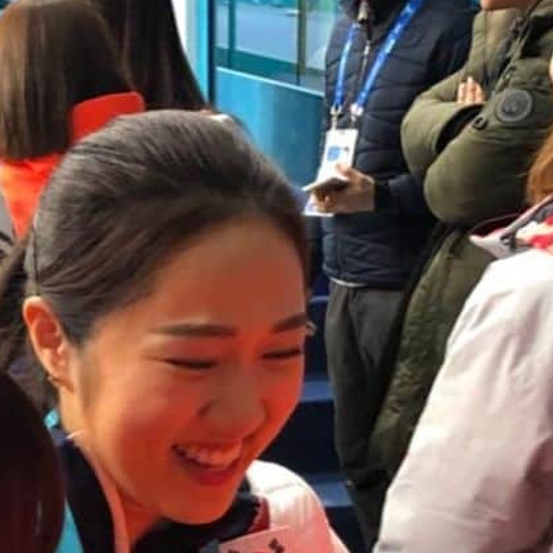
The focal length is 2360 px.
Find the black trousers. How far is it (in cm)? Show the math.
Position in the image: (360, 386)
Edge pixels: (360, 287), (368, 545)
Apparent size = sqrt((368 - 360)**2 + (545 - 287)**2) = 258 px
Actual size ~ 37.7 cm
Depth = focal length * actual size / apparent size = 2360 * 37.7 / 258 = 344.9 cm
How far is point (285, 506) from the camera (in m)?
1.641
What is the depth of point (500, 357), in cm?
189.6
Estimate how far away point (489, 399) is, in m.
1.906
